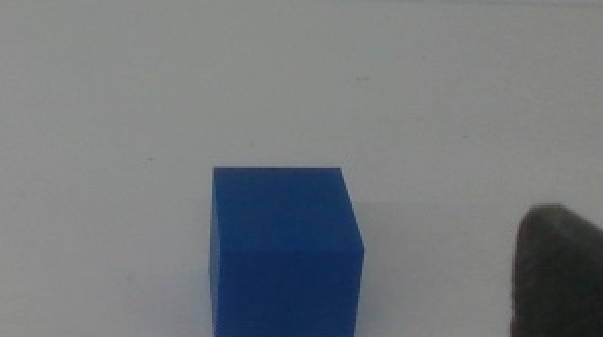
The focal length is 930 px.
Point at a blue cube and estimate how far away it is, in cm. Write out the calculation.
Position in the image: (287, 259)
Edges: (213, 263), (363, 263)
Span in the image = 363 - 213 = 150 px
Real span ≈ 5.2 cm
Depth = focal length * real span / span in the image = 930 * 5.2 / 150 = 32.2 cm
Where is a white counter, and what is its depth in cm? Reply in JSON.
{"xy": [371, 68], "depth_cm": 56.0}
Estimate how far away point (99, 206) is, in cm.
43.2
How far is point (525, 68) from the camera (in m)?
0.563
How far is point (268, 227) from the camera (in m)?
0.329
